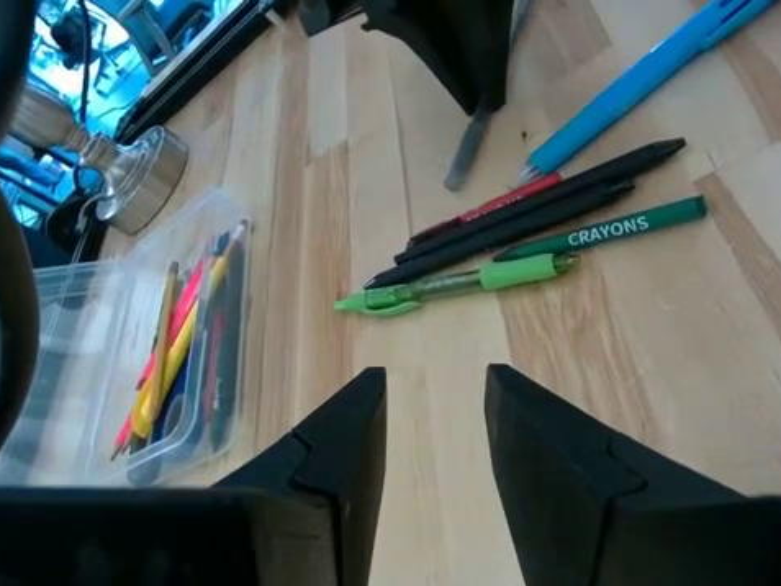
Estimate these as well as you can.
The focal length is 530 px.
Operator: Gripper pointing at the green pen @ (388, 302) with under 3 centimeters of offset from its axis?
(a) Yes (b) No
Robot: (b)
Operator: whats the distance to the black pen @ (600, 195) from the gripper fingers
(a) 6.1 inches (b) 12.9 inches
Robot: (a)
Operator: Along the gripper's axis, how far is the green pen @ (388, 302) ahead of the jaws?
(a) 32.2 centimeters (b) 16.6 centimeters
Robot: (b)
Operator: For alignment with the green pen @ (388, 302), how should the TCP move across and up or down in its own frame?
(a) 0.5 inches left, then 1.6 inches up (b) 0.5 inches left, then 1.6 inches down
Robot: (b)
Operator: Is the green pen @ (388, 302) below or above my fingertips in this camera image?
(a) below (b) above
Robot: (b)
